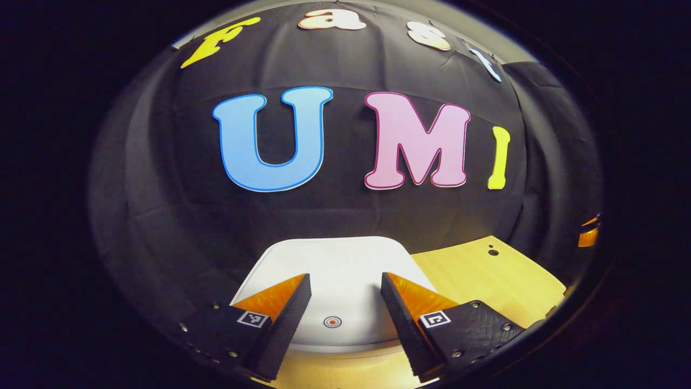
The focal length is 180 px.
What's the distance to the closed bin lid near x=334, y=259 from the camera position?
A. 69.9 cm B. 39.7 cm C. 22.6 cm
C
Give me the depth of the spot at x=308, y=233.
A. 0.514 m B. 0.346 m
A
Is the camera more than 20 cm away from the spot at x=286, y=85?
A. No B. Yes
B
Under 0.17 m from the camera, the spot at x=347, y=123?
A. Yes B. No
B
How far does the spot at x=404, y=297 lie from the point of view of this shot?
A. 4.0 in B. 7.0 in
A
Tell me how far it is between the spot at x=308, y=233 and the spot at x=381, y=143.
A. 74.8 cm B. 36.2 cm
B
